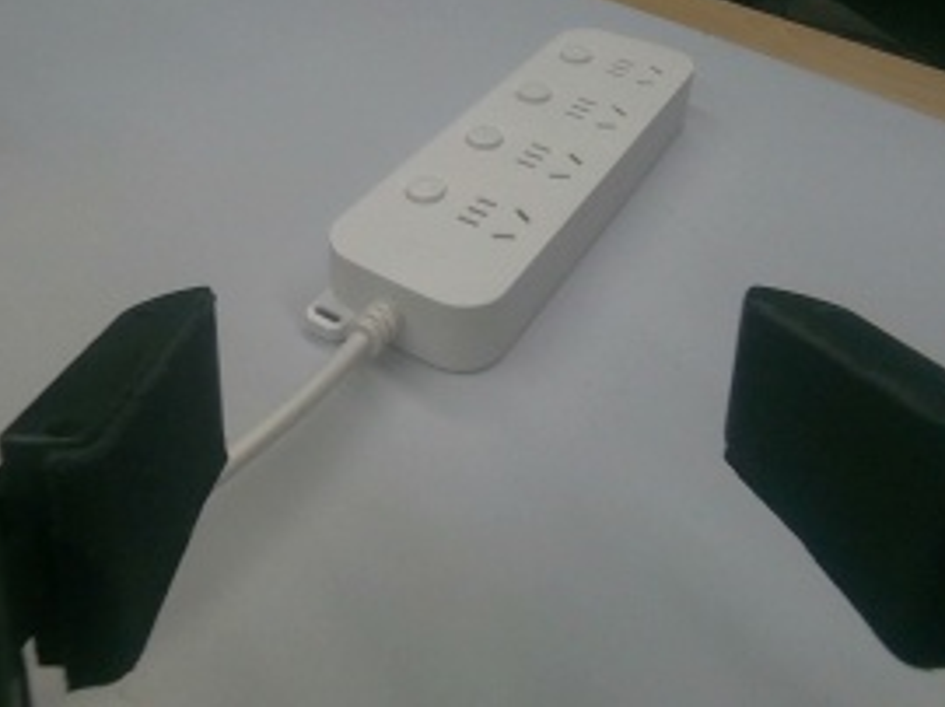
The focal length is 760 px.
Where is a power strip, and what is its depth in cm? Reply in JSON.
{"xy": [516, 190], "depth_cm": 27.6}
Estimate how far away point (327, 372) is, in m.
0.229
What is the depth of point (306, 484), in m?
0.224
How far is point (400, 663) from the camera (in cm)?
18.7
